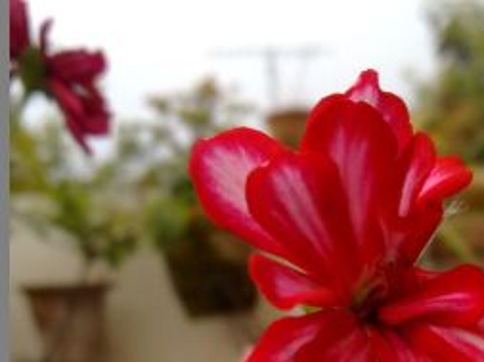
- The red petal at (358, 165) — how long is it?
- 26 mm
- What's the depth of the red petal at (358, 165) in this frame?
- 299 mm
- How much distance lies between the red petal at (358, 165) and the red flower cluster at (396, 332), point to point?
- 28 mm
